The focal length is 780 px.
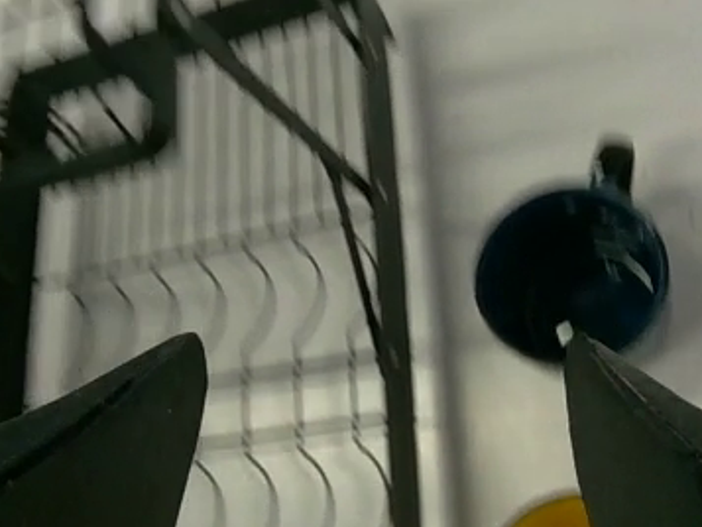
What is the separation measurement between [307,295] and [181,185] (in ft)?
0.486

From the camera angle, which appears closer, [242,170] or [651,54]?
[651,54]

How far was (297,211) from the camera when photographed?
0.544 metres

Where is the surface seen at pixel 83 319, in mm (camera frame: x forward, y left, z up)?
(601, 202, -42)

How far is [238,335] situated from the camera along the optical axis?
0.537 metres

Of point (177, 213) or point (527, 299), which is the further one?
point (177, 213)

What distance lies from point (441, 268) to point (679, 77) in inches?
7.33

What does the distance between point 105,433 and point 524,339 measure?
0.324m

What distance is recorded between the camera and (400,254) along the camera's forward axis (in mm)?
457

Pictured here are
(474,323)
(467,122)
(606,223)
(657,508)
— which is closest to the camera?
(657,508)

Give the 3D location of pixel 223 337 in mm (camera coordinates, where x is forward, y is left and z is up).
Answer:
(542, 87, -51)

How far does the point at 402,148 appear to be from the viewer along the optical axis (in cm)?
52.3

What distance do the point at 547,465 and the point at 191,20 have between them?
0.293 m

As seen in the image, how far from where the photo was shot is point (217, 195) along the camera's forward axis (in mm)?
580

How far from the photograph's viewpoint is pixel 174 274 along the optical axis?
57.6cm

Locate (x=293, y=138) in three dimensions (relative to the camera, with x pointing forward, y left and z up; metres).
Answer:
(0.563, 0.041, 0.090)

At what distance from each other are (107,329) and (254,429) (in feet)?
0.506

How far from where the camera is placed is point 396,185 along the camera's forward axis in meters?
0.470

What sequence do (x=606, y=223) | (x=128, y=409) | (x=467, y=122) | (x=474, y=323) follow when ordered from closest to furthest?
(x=128, y=409) < (x=606, y=223) < (x=474, y=323) < (x=467, y=122)

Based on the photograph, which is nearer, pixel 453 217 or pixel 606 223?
pixel 606 223

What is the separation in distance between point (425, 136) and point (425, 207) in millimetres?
52

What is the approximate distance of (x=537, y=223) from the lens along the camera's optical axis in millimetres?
381

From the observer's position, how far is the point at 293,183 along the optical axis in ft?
1.811
